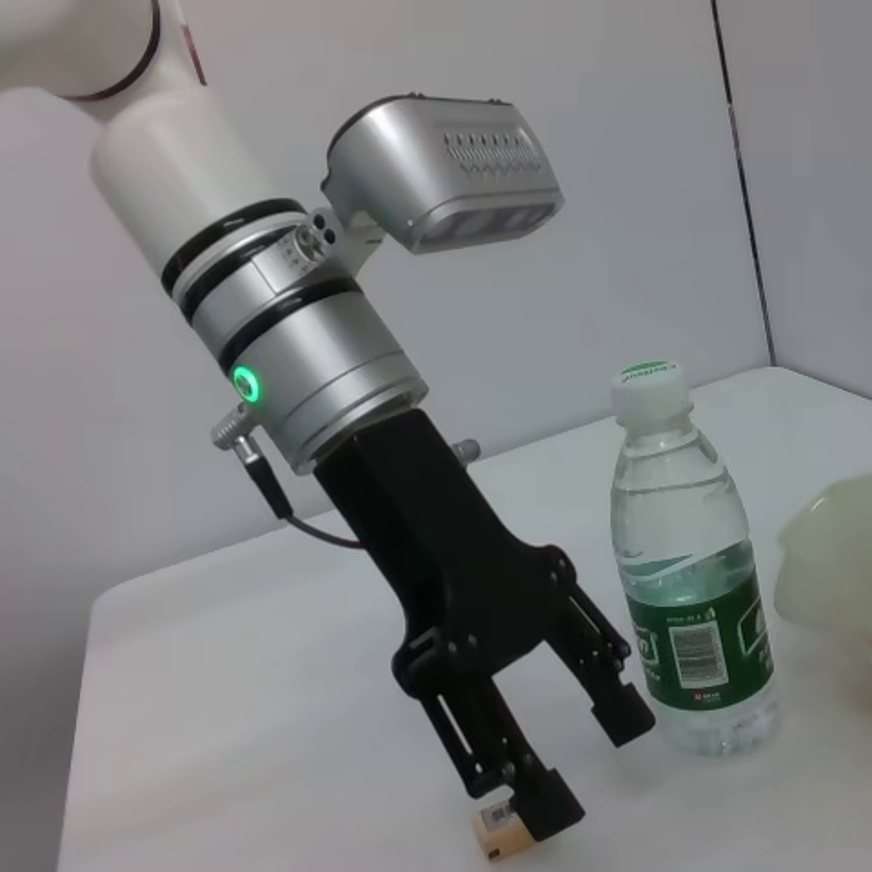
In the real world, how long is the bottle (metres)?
It's about 0.179 m long.

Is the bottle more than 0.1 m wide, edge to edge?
no

